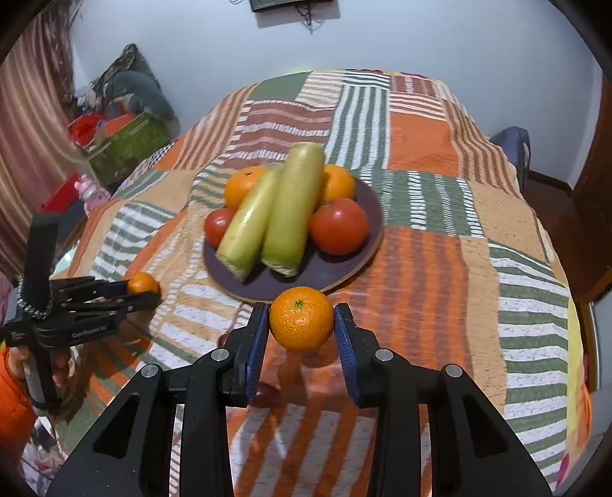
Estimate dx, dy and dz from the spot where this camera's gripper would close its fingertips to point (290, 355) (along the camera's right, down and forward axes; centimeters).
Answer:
(-0.7, 3.7, 3.0)

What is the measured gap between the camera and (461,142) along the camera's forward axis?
310 mm

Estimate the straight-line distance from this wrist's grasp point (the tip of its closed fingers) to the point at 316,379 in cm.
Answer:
5.2

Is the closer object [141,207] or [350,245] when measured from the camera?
[350,245]

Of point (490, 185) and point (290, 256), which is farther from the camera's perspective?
point (490, 185)

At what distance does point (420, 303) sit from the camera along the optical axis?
0.17m

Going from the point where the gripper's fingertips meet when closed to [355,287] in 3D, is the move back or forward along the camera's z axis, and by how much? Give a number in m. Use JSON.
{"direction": "forward", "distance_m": 0.054}

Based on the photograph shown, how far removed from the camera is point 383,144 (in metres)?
0.33

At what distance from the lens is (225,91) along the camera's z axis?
1103mm

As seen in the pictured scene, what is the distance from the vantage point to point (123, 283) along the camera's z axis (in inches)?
8.39

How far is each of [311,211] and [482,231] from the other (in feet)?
0.61

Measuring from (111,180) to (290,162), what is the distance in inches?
65.15

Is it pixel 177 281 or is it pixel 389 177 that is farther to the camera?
pixel 389 177

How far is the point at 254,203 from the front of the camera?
0.20 metres

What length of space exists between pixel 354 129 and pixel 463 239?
267mm

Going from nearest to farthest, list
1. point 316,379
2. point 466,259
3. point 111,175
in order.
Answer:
point 316,379
point 466,259
point 111,175

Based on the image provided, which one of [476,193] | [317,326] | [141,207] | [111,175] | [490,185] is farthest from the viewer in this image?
[111,175]

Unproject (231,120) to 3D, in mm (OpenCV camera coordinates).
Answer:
(-141, -279, 427)

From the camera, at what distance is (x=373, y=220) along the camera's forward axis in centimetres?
21.8

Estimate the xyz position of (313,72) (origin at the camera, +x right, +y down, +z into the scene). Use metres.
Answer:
(0.035, -0.453, 0.463)

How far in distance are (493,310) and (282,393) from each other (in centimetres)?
18.4

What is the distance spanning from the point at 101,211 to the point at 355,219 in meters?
0.42

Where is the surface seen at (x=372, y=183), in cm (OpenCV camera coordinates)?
(9.0, -8.7, 27.4)

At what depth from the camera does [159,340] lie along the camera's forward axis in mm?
184

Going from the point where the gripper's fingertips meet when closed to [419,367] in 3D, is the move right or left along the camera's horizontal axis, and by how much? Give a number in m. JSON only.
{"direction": "right", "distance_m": 0.041}

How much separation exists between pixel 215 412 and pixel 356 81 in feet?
1.98

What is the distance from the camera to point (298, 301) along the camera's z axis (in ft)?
0.38
